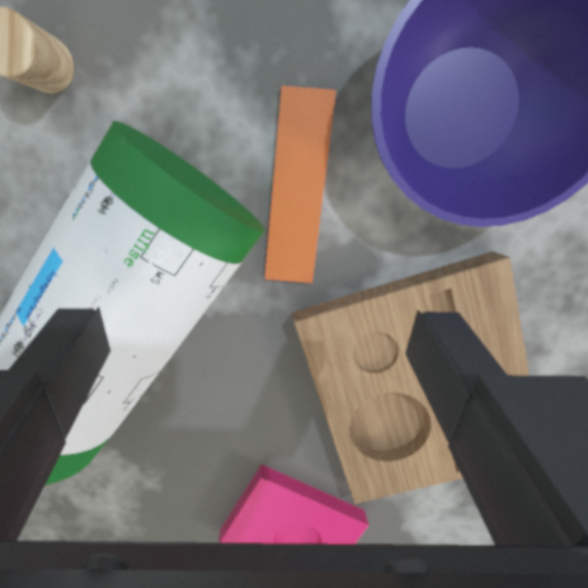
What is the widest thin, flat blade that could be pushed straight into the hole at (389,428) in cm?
4.1

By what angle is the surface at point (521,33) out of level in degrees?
49

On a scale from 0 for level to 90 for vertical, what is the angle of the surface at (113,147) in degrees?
42

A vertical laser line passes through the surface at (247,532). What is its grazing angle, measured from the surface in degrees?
90

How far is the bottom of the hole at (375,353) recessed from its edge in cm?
0.3

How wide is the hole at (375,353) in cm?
2.2

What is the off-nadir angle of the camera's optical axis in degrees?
18

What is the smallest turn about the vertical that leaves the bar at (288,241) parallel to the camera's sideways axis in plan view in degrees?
84

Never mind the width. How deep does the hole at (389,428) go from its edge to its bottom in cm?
0.8

